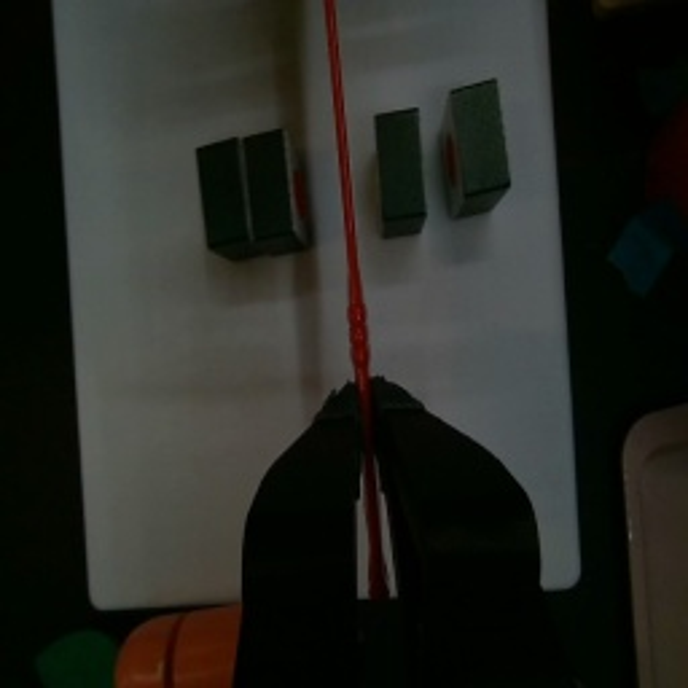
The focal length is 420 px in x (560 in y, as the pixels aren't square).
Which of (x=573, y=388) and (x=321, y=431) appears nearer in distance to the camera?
(x=321, y=431)

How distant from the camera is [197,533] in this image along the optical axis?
24.0 cm

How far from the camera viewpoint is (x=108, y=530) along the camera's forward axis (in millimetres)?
246

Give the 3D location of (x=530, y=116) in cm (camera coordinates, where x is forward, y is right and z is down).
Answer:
(21.7, 9.6, -8.9)

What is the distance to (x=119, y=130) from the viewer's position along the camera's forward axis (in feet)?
0.795

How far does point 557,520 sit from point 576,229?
113 millimetres

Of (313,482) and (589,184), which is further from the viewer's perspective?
(589,184)

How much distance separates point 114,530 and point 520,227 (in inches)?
10.34

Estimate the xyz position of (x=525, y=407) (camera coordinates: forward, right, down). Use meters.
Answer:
(0.219, 0.093, 0.024)

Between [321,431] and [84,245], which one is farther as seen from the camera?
[84,245]

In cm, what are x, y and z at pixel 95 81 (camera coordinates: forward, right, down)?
(24.4, -14.8, -11.6)

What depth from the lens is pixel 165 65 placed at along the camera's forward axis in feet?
0.785

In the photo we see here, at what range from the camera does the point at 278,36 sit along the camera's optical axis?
0.759 ft

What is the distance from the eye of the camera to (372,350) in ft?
0.746

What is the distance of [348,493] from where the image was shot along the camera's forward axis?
7.8 centimetres

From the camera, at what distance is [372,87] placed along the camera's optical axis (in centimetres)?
22.6

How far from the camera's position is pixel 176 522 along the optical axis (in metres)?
0.241

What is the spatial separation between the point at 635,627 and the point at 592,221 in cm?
15.7

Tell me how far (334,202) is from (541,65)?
0.120 m

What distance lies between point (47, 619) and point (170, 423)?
12.1 centimetres

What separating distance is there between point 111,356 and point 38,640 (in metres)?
0.138
